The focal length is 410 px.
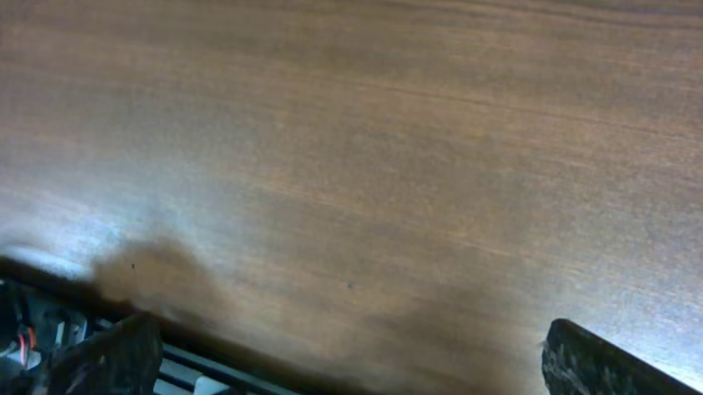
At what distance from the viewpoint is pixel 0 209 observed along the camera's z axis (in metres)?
0.456

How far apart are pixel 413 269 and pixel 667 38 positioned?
0.807ft

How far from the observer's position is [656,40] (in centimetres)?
27.8

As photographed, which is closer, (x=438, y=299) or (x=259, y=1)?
(x=438, y=299)

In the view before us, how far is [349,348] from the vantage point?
0.336 meters

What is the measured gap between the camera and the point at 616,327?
28.1 centimetres

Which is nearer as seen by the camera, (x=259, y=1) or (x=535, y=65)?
(x=535, y=65)

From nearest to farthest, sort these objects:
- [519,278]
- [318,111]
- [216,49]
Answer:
[519,278] → [318,111] → [216,49]

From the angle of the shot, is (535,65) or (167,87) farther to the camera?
(167,87)

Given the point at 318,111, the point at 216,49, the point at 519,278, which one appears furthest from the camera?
the point at 216,49

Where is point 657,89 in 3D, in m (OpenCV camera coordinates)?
(0.215, -0.076, 0.277)

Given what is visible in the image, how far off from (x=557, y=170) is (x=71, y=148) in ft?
1.541

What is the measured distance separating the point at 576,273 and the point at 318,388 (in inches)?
8.79

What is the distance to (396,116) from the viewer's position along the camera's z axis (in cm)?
33.0

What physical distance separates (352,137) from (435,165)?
73 millimetres

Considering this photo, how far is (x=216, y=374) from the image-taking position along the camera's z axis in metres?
0.350

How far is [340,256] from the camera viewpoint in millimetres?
340

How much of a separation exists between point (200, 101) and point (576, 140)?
1.070 ft

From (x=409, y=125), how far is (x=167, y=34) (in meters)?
0.262

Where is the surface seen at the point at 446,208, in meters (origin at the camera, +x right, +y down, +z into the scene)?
(0.075, 0.009, 0.316)

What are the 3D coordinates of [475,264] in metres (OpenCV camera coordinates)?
(0.095, 0.051, 0.309)

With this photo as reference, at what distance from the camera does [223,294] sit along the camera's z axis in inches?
14.60

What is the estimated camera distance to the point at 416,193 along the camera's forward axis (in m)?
0.323
